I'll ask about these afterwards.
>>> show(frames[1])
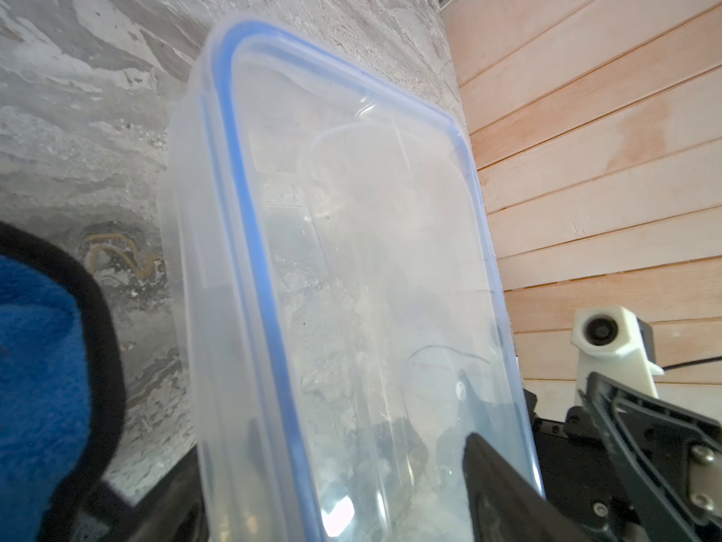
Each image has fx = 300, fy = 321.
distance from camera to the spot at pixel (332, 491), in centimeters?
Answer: 17
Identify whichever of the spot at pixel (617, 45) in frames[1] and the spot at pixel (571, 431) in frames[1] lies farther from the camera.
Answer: spot at pixel (617, 45) in frames[1]
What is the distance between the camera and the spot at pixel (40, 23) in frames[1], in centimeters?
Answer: 11
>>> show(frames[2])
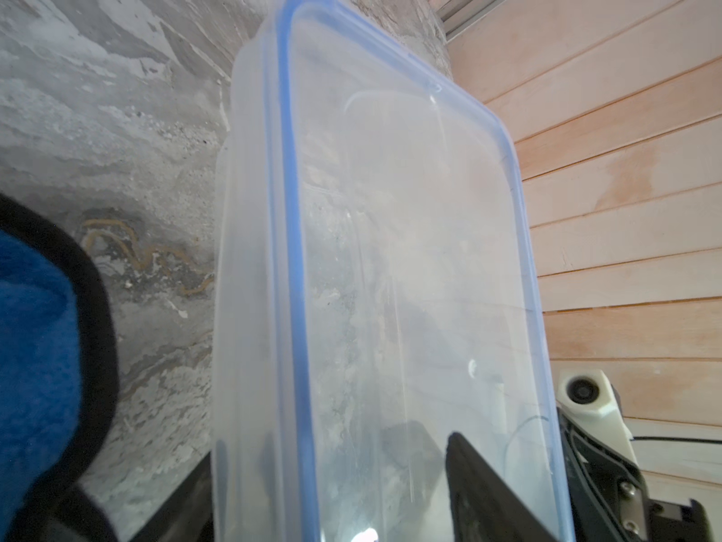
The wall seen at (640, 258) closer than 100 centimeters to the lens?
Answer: yes
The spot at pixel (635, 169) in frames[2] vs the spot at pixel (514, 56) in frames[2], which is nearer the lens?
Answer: spot at pixel (635, 169) in frames[2]
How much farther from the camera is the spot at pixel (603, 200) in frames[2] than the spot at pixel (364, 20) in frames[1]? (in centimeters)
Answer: 14
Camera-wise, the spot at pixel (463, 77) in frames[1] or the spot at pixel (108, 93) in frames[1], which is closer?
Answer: spot at pixel (108, 93) in frames[1]
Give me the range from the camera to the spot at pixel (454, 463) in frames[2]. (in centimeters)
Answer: 9
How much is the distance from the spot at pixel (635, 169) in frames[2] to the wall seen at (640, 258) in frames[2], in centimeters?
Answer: 10
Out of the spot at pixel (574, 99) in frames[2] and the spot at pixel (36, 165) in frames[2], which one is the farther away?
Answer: spot at pixel (574, 99) in frames[2]
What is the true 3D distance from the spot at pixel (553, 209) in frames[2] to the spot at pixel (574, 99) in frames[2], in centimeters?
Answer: 14
